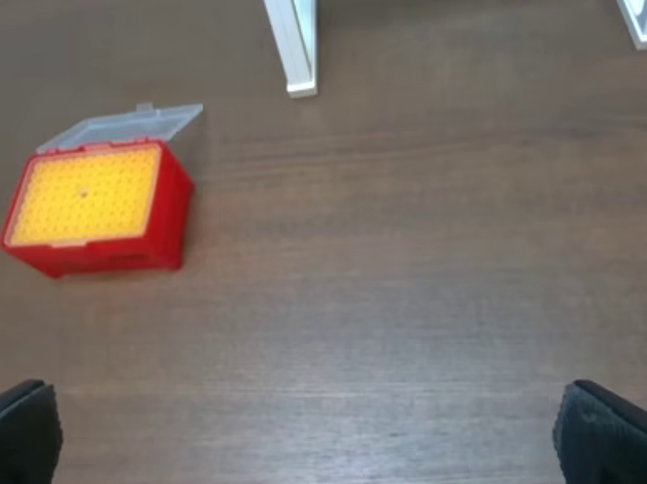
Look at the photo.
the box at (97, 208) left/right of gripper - left
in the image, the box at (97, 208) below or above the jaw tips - above
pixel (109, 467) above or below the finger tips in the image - below
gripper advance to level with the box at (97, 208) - 279 millimeters
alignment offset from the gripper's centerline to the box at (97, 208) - 159 millimeters to the left, 107 millimeters down
